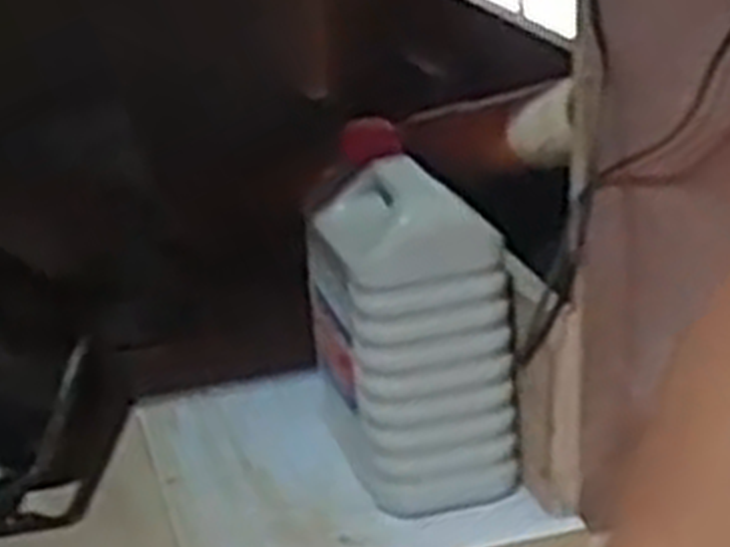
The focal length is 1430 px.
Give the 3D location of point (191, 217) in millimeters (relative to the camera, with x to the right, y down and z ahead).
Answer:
(-163, -53, 1342)

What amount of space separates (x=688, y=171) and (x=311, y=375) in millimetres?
417

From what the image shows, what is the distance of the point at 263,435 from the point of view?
1.165 m

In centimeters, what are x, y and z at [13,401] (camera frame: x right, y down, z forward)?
(-25.4, 9.4, 102.0)

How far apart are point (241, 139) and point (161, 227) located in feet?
0.391

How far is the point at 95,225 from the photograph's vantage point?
126.9cm

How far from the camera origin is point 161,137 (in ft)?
4.242

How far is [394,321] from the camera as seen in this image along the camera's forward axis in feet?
3.174

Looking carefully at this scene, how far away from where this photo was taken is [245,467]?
111.9cm

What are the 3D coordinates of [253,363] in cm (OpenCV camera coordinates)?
(-10.7, 8.6, 137.5)

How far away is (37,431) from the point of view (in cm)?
103.9

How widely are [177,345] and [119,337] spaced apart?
6.4cm

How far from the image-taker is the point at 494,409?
3.336 feet

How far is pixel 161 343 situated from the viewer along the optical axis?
1.303 metres

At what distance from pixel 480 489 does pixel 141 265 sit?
0.416 metres

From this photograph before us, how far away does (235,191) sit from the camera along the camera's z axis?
137.0 centimetres

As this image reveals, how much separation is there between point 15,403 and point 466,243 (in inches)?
13.54
